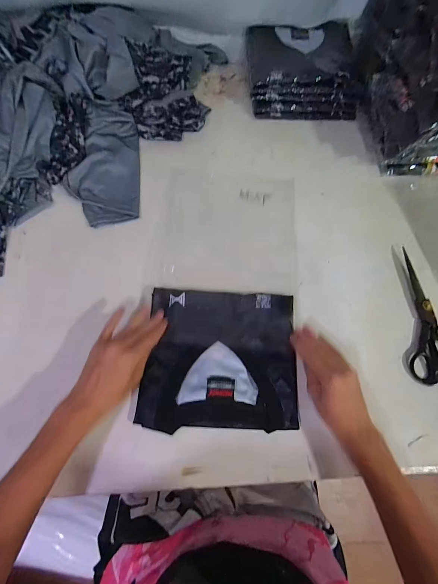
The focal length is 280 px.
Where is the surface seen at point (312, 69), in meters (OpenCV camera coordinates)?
(0.199, -0.473, 0.585)

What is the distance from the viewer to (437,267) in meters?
0.507

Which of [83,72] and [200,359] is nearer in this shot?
[200,359]

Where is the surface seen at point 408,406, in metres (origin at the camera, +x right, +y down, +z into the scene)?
(0.291, 0.176, 0.422)

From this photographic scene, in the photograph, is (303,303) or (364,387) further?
(303,303)

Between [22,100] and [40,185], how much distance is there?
14.3 centimetres

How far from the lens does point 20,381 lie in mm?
419

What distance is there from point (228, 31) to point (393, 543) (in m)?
1.016

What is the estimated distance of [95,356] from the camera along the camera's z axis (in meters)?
0.356

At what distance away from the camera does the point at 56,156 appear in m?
0.533

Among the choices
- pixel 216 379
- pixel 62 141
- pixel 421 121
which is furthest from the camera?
pixel 62 141

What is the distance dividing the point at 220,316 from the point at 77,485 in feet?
0.976

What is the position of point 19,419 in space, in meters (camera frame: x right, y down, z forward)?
(-0.290, 0.186, 0.400)

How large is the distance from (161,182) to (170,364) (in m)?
0.363

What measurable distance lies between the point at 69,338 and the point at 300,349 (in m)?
0.358

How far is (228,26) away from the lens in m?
0.671

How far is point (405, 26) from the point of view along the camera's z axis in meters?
0.490

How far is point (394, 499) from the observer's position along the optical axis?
1.044 ft

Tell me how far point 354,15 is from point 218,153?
0.433m

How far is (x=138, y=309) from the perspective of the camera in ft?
1.405

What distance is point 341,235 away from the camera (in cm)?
53.3

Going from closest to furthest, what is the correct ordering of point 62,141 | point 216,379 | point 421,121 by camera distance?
point 216,379
point 421,121
point 62,141

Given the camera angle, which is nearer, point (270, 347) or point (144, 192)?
point (270, 347)
